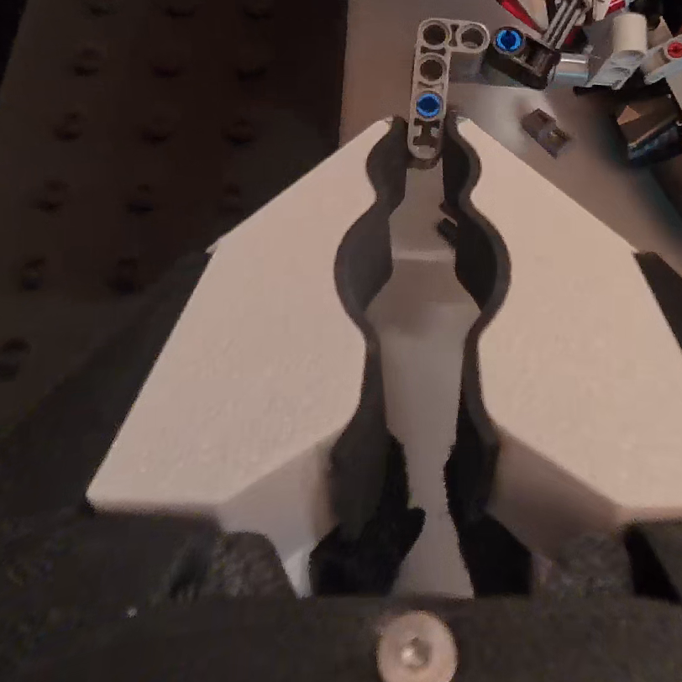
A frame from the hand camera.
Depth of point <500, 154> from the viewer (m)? 0.110 m.
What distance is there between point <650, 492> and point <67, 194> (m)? 0.169 m.
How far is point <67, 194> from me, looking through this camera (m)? 0.189 m.
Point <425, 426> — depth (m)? 0.191 m.
